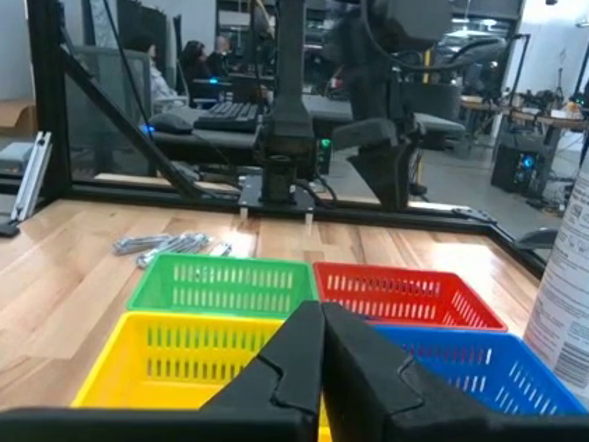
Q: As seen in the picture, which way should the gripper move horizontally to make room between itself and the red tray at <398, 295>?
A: left
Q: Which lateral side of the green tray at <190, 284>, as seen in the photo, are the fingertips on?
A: right
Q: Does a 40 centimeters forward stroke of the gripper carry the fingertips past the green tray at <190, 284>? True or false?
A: True.
